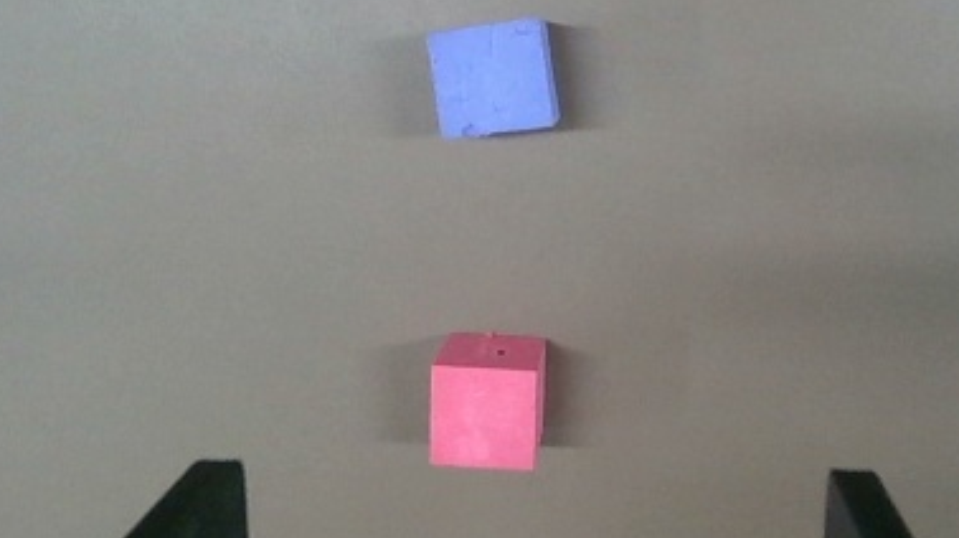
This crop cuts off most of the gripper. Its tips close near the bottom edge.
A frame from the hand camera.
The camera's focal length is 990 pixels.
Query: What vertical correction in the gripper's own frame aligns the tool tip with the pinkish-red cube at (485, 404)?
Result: down 0.113 m
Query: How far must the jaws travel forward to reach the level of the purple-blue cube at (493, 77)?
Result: roughly 0.373 m
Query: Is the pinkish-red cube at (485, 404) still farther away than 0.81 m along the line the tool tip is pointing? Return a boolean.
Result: false
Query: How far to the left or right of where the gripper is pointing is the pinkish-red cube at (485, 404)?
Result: left 0.054 m
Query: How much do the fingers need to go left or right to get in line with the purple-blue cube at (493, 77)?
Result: left 0.047 m
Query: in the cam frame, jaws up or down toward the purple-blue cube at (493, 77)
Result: up
